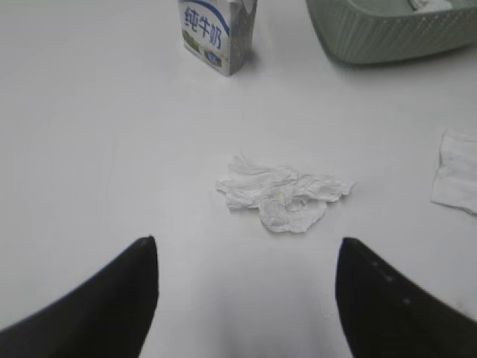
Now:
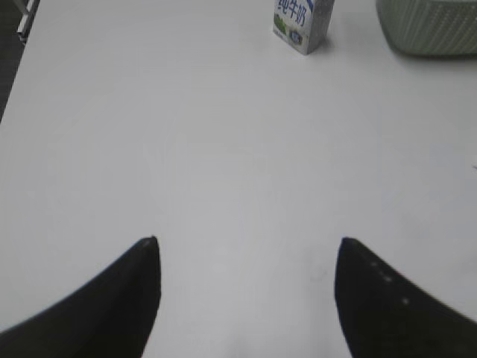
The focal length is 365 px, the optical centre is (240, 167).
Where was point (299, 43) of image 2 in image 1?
[219, 65]
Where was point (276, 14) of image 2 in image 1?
[185, 30]
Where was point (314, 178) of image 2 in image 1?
[260, 249]
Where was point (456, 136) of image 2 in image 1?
[411, 167]
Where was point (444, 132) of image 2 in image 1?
[398, 163]
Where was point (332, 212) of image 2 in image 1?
[284, 292]
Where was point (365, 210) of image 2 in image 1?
[322, 282]
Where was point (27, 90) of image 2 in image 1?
out of view
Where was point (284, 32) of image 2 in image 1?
[198, 51]
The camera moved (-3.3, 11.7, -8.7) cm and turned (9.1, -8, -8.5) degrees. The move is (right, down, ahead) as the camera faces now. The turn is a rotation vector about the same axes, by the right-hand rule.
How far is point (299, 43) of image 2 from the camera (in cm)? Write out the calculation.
Match in image 1: (219, 65)
Lens distortion: small
With the camera's turn undone = (219, 65) rotated by (-9.1, 8, 8.5) degrees = (281, 127)
Parallax in y = 127 - 43 = 84 px
Pixels from centre = 127 - 167 = -40 px
Depth = (focal length * move down - pixels from centre * move ahead) / parallax = (365 * 11.7 - (-40) * (-8.7)) / 84 = (4270.5 - 348) / 84 = 3922.5 / 84 = 46.7 cm
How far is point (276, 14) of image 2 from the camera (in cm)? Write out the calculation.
Match in image 1: (185, 30)
Lens distortion: small
With the camera's turn undone = (185, 30) rotated by (-9.1, 8, 8.5) degrees = (253, 91)
Parallax in y = 91 - 14 = 77 px
Pixels from centre = 91 - 167 = -76 px
Depth = (focal length * move down - pixels from centre * move ahead) / parallax = (365 * 11.7 - (-76) * (-8.7)) / 77 = (4270.5 - 661.2) / 77 = 3609.3 / 77 = 46.9 cm
